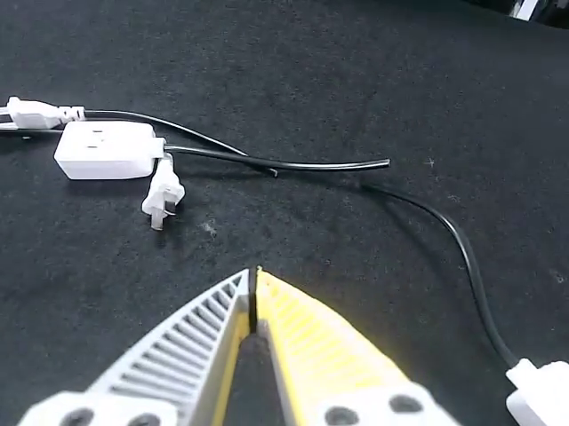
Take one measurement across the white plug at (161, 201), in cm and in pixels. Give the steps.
True size: about 3.3 cm
Opposite edges: (152, 228), (173, 171)
Size in the image = sqrt((173 - 152)^2 + (228 - 171)^2) = 61 px
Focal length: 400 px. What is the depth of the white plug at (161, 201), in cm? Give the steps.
Depth = focal length * true size / size in the image = 400 * 3.3 / 61 = 21.6 cm
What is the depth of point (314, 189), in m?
0.235
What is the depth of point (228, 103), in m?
0.272
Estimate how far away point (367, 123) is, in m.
0.268
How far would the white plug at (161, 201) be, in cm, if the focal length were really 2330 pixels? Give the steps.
Depth = focal length * true size / size in the image = 2330 * 3.3 / 61 = 126.0 cm
